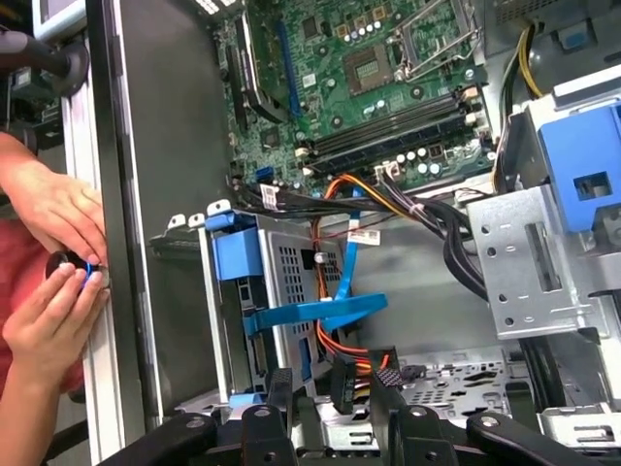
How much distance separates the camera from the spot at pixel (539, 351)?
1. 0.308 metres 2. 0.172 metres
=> 2
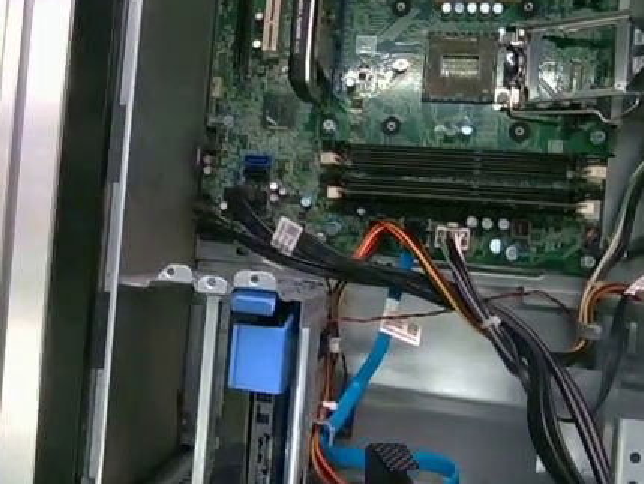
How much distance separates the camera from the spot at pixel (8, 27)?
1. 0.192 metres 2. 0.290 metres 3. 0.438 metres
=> 3
